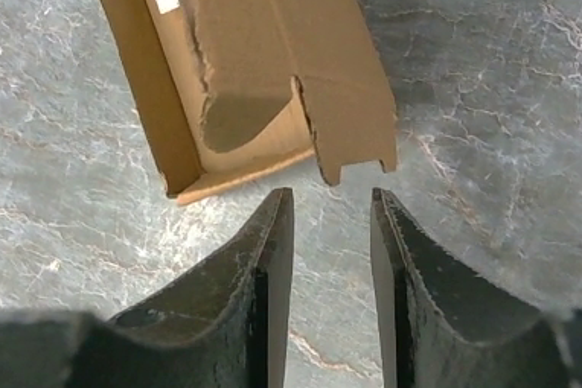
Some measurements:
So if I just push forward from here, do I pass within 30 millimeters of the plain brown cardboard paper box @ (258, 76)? No
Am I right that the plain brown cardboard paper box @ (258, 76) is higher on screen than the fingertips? Yes
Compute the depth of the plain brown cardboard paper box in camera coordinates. 118 millimeters
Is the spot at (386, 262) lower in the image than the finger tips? Yes
